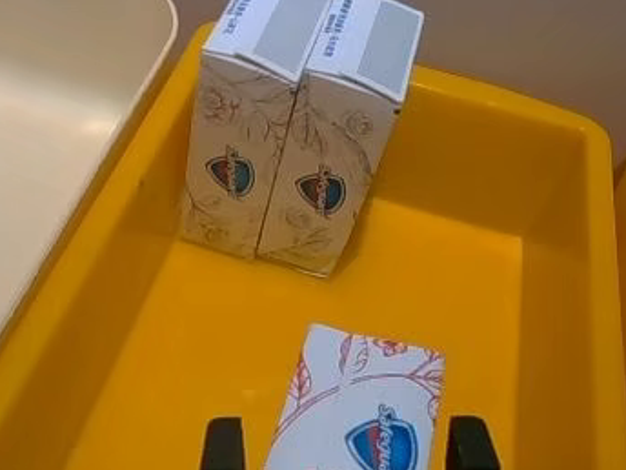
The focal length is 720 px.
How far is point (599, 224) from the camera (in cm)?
26.5
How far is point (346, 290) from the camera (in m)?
0.315
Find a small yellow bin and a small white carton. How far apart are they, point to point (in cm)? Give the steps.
Small yellow bin: at (148, 334), depth ≈ 28.5 cm
Small white carton: at (257, 46), depth ≈ 24.3 cm
Gap across the image ≈ 11.0 cm
Depth gap = 28.5 - 24.3 = 4.2 cm
Distance = sqrt(gap across the image^2 + depth gap^2) = sqrt(11.0^2 + 4.2^2) = 11.8 cm
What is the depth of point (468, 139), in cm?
31.4
